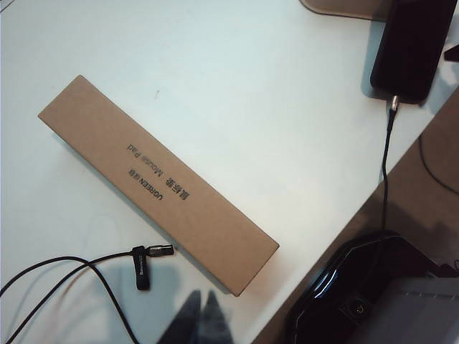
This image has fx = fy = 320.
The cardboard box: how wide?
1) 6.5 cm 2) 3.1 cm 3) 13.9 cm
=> 1
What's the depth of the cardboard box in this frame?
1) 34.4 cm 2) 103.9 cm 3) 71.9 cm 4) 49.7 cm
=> 1
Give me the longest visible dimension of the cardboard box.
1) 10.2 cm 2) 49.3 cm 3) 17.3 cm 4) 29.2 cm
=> 4
